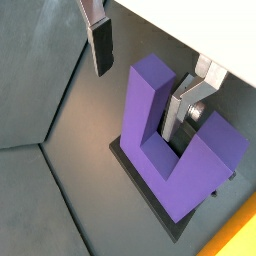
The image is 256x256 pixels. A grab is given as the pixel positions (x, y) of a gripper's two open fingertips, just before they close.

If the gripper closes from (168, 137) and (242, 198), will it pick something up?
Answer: Yes

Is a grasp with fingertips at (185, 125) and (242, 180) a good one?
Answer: Yes

